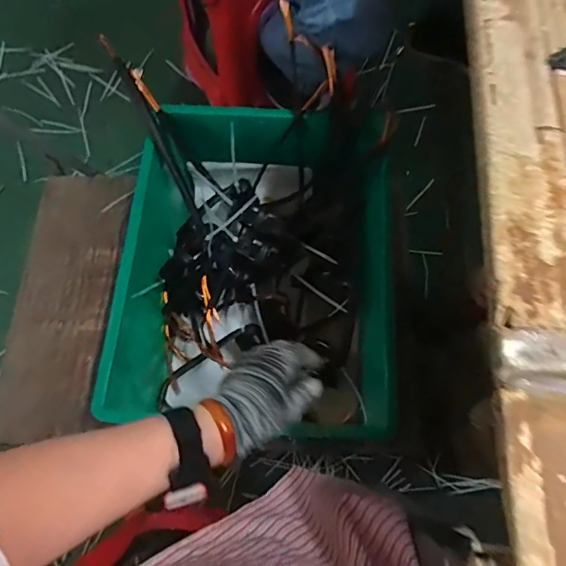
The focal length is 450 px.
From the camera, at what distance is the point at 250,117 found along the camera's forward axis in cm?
76.1

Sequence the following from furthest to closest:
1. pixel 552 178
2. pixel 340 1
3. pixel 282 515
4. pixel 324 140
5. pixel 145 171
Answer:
pixel 324 140
pixel 145 171
pixel 340 1
pixel 282 515
pixel 552 178

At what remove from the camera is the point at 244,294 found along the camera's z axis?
81.9 centimetres

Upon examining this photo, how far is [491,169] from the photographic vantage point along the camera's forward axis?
315 mm

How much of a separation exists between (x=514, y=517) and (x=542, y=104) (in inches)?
11.11

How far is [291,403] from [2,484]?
237mm

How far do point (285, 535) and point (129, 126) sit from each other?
1.074 meters

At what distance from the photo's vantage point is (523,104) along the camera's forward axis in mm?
334

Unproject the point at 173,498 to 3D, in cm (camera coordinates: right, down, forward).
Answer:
(-10.0, 19.7, 41.3)

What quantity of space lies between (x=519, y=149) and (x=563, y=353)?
0.145 metres

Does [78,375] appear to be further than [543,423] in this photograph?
Yes

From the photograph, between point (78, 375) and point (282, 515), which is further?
point (78, 375)

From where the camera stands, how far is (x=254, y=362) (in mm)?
455

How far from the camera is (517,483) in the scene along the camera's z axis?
0.258 metres

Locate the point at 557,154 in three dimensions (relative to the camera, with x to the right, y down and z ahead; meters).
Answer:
(0.194, -0.091, 0.320)

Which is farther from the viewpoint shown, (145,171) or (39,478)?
(145,171)

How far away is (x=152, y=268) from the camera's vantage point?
0.746 m

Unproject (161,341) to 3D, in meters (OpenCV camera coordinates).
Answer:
(-0.227, 0.109, 0.845)

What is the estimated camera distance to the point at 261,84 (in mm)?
1010

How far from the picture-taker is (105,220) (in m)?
0.953

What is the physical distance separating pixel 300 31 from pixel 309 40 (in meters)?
0.027

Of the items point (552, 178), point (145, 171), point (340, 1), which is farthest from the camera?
point (145, 171)

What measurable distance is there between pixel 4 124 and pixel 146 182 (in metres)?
0.748
